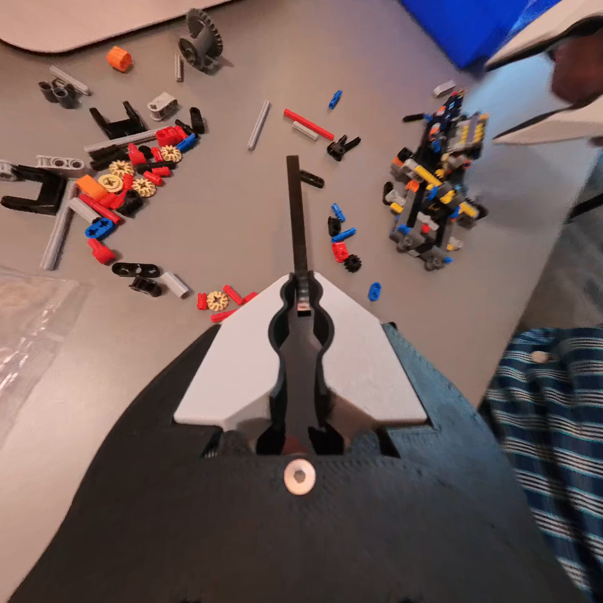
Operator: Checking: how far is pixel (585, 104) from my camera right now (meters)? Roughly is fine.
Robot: 0.14
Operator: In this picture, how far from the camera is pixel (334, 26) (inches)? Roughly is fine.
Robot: 11
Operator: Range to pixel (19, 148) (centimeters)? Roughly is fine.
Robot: 15
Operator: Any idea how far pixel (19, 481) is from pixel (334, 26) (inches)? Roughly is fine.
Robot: 17
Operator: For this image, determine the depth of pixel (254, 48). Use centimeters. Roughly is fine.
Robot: 23
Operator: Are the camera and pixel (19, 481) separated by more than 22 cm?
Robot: no
